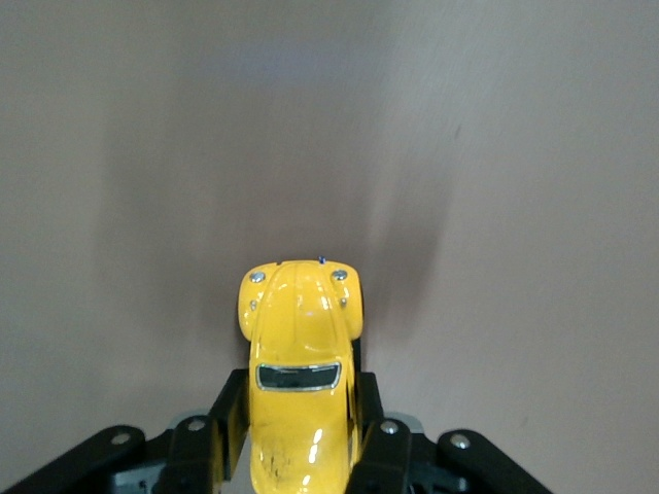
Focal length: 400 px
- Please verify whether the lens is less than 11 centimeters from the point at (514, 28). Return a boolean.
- False
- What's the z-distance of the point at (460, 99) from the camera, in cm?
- 16 centimeters.
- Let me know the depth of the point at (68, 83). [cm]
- 16 centimeters.
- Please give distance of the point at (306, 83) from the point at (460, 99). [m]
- 0.06 meters.
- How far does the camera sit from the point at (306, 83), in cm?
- 15 centimeters.
